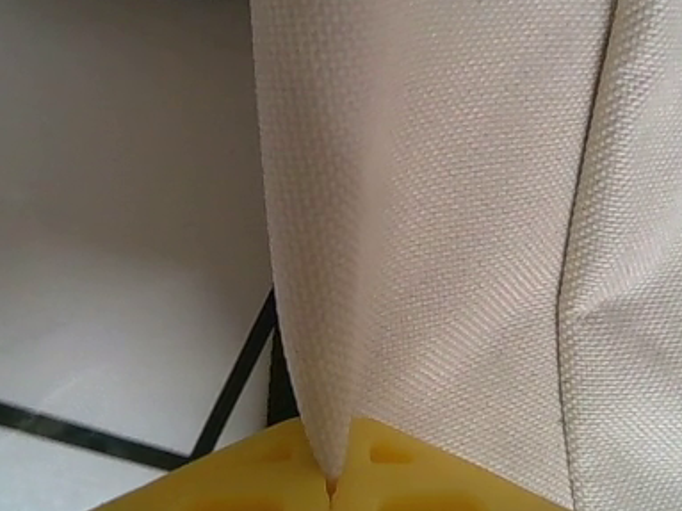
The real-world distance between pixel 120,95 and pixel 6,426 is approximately 5.5 cm.
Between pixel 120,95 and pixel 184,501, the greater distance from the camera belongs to pixel 120,95.
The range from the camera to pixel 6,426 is 11.2 cm.
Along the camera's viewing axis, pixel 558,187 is 13.7 cm out.
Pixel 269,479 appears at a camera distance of 7.6 cm.
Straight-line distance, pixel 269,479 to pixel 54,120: 6.4 cm.
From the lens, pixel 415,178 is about 11.6 cm away.
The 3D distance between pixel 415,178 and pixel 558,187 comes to 3.6 cm.
